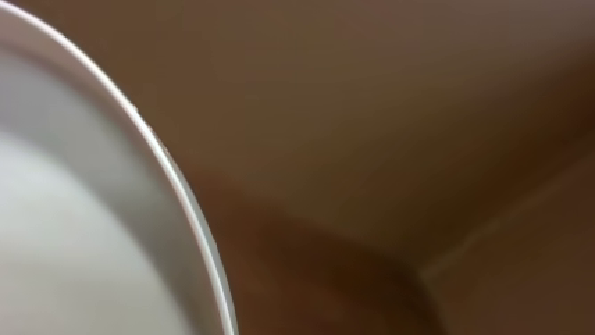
How far back from the lens is pixel 50,241? Tell me briefly.
Answer:
From the viewpoint of this photo, pixel 50,241 is 108mm away.
depth from camera for pixel 452,250
Tell me briefly.
Answer:
Pixel 452,250 has a depth from the camera of 874mm.
In three-dimensional space, how far apart are pixel 24,159 and pixel 562,11? Tell me briefly.
Answer:
Pixel 24,159 and pixel 562,11 sit about 663mm from each other.
What depth does the camera see pixel 562,11 at? Tell me briefly.
Answer:
Measured from the camera, pixel 562,11 is 610mm away.
